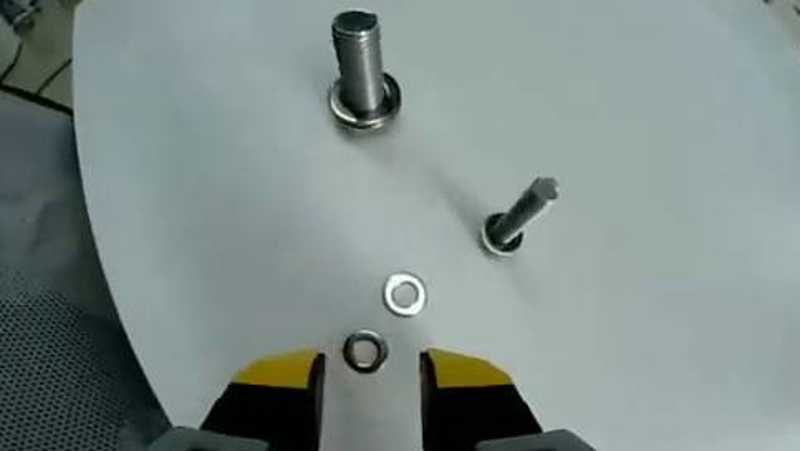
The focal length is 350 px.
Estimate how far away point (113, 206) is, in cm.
18.4
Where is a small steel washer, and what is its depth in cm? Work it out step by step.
Location: (403, 281)
Endpoints: (383, 294), (426, 294)
Size in the image = 426 - 383 = 43 px
Actual size ≈ 1.9 cm
Distance = focal length · actual size / size in the image = 350 · 1.9 / 43 = 15.5 cm
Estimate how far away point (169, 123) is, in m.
0.20
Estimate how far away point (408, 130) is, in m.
0.18
